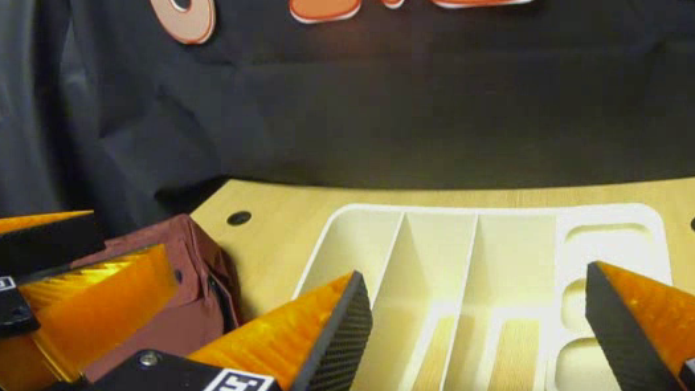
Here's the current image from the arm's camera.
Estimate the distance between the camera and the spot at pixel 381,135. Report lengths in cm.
70.0
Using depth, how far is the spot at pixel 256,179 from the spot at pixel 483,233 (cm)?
62.2
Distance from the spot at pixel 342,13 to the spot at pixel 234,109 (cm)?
33.5
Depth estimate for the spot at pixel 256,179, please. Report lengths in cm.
94.7
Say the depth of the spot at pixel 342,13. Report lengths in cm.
54.1
